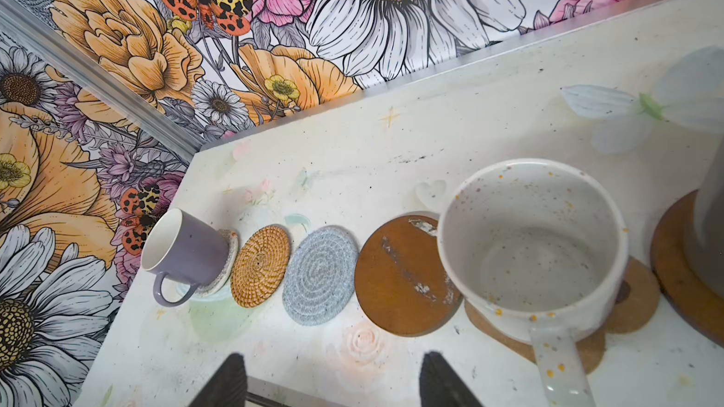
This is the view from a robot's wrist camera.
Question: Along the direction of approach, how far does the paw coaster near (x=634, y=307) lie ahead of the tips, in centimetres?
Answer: 8.7 centimetres

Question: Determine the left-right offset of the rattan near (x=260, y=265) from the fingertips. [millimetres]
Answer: 93 millimetres left

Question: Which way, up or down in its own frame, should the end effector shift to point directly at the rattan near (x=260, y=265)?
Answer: down

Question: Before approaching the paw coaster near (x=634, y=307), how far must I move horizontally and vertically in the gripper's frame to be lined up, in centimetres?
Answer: 20.1 centimetres right; 6.7 centimetres down

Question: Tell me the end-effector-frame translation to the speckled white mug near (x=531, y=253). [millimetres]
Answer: 157 millimetres right; 61 millimetres down; 132 millimetres forward

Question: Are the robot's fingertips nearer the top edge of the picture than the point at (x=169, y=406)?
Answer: yes

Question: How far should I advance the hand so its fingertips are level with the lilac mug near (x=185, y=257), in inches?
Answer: 10.8 inches

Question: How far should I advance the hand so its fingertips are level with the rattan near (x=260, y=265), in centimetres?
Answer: 27.6 centimetres

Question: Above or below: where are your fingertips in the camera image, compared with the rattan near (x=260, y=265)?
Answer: below

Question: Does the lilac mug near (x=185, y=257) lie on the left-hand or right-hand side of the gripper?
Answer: left

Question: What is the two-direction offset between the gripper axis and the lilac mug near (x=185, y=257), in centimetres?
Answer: 19.2 centimetres left; 17.3 centimetres down

